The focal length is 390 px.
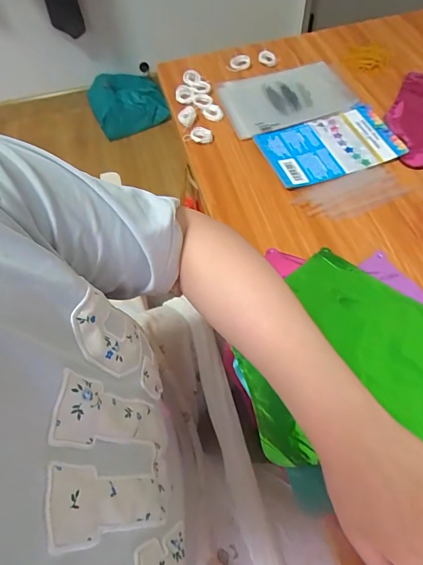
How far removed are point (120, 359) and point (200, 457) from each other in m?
0.30

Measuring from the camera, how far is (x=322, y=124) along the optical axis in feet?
1.98

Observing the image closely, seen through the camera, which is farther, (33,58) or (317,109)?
(33,58)

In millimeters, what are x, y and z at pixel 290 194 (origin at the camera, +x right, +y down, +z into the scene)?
(107, -120, 537)

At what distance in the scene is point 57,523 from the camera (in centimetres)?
21.3

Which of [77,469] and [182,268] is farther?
[182,268]

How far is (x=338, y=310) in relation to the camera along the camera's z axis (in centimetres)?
44.5

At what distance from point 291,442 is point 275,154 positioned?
390 millimetres

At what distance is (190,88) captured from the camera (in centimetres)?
65.1

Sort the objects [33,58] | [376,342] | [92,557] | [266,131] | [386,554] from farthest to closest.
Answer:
[33,58], [266,131], [376,342], [386,554], [92,557]

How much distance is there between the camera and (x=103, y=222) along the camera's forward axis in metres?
0.33

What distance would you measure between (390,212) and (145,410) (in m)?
0.39

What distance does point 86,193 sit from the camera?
32.0 cm

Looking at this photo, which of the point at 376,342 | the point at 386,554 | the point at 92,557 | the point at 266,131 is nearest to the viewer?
the point at 92,557

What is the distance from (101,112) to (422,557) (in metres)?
1.89

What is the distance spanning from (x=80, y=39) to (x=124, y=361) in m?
1.75

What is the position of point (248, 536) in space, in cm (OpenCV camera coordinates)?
(4.5, 31.2, 48.4)

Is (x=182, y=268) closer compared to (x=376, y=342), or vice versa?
(x=182, y=268)

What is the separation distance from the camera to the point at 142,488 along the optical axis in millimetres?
279

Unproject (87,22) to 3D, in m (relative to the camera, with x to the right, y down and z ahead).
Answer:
(-0.502, -1.049, 1.593)

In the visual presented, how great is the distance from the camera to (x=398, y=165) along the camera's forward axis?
1.829 ft

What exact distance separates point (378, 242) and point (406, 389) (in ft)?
0.60

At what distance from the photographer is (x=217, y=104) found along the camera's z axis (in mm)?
635
